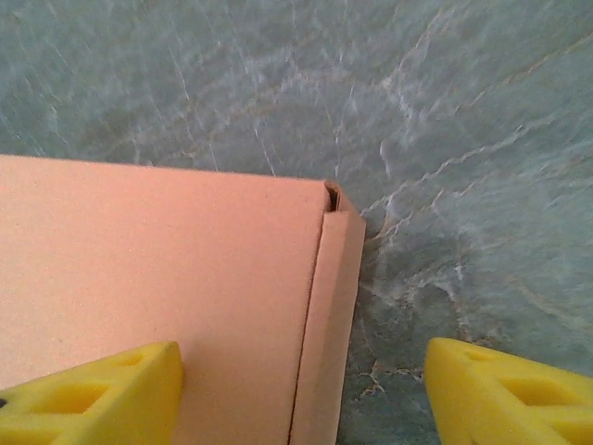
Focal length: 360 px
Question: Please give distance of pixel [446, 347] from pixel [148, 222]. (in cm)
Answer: About 8.8 cm.

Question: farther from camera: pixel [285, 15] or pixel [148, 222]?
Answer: Pixel [285, 15].

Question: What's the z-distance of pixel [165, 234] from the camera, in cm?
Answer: About 10.6 cm.

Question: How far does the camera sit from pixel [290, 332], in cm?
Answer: About 9.1 cm.

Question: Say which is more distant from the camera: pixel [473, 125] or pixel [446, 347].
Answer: Pixel [473, 125].

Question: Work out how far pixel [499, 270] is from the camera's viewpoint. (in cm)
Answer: About 11.5 cm.

